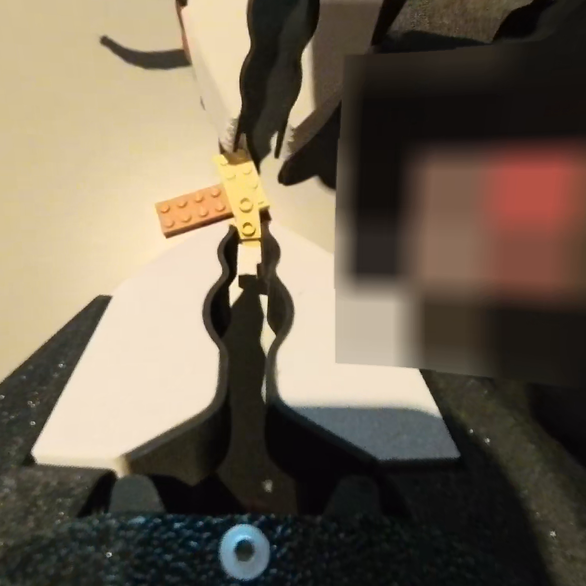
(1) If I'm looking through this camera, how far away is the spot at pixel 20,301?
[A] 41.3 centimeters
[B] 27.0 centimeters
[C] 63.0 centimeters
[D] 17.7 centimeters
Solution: [D] 17.7 centimeters
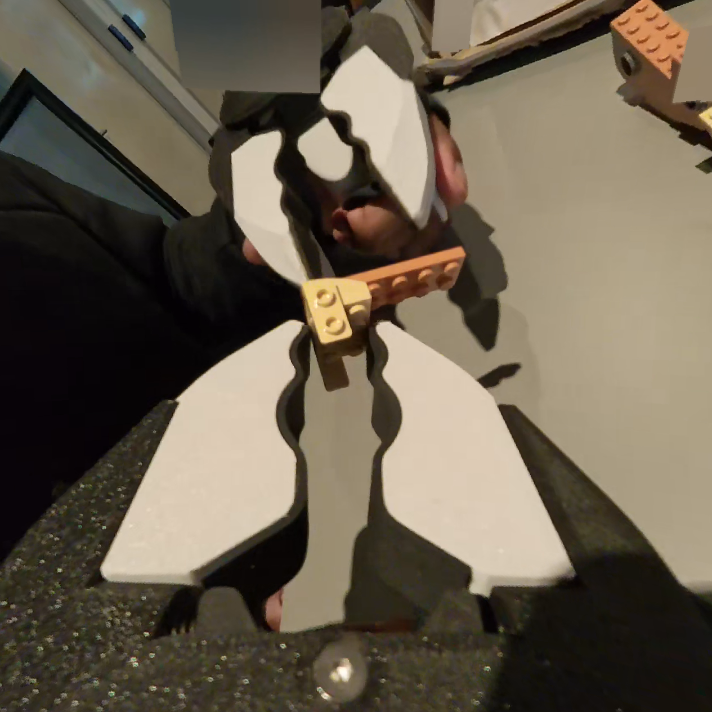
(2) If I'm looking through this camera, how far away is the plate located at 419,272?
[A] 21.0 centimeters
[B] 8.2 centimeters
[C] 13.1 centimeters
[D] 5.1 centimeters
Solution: [C] 13.1 centimeters
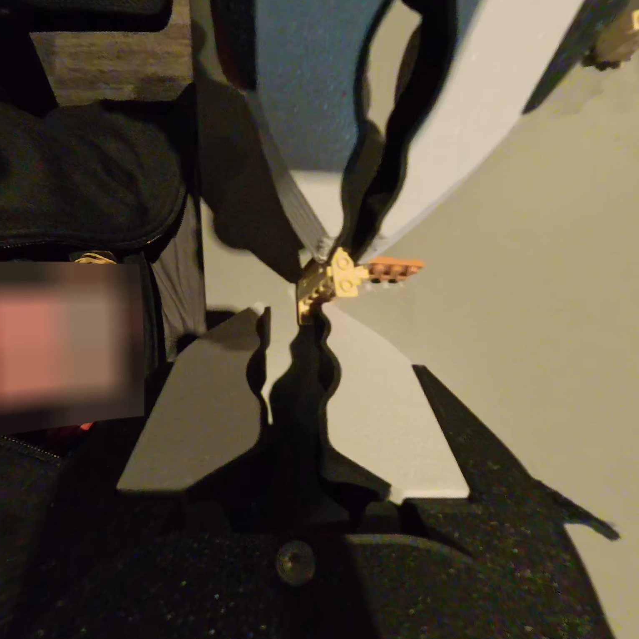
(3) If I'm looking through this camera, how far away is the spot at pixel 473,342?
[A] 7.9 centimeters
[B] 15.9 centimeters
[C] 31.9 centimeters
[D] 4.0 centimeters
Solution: [B] 15.9 centimeters
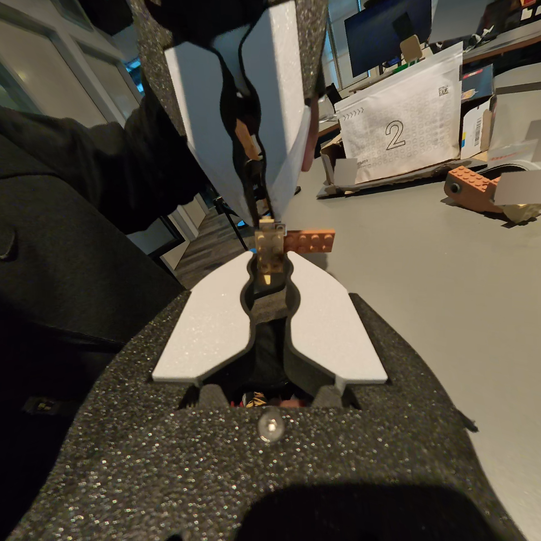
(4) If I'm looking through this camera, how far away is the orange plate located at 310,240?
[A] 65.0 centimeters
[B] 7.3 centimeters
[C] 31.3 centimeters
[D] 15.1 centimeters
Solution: [D] 15.1 centimeters
